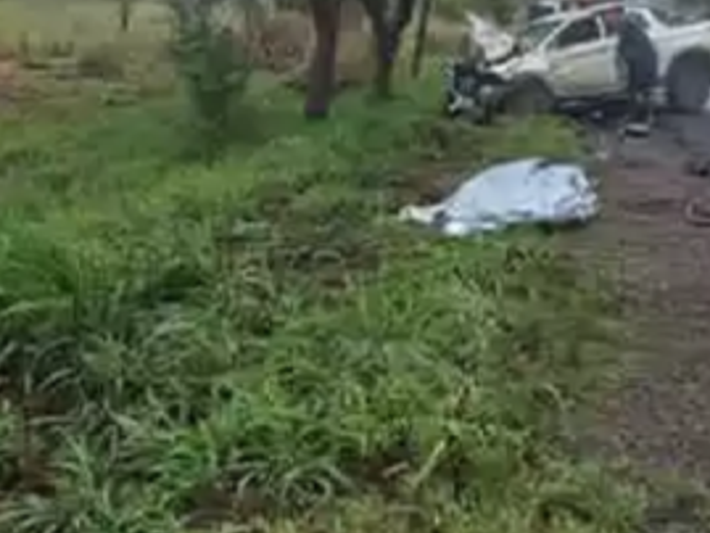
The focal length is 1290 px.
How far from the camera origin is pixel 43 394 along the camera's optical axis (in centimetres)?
439

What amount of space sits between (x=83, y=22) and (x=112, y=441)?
45.9 m

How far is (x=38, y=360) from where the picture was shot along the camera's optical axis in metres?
4.60

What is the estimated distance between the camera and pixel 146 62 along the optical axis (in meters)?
33.0

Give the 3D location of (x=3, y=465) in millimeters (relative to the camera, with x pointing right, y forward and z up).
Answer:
(-1008, 3697, -570)

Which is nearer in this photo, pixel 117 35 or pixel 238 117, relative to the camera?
pixel 238 117

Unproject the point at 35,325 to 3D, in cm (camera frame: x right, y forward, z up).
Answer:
(-119, 476, -22)

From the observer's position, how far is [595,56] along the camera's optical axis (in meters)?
17.4

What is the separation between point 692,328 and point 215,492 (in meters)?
2.65

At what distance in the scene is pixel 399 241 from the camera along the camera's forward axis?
702 cm

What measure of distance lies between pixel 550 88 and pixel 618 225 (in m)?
9.52

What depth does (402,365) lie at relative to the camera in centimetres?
437

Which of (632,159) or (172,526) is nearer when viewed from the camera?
(172,526)

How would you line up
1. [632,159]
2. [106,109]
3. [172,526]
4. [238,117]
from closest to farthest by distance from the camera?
1. [172,526]
2. [632,159]
3. [238,117]
4. [106,109]

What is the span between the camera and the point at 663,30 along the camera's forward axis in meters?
18.8

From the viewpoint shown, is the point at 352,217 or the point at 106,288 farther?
the point at 352,217

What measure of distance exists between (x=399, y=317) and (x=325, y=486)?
158 cm

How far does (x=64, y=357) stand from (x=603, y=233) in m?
3.86

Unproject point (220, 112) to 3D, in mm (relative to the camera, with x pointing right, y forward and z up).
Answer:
(-1753, 16606, 2010)

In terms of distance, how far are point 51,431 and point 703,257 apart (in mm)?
4110

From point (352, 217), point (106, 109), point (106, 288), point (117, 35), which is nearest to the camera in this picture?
point (106, 288)

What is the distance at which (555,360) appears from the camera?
15.7ft

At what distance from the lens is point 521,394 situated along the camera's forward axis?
169 inches
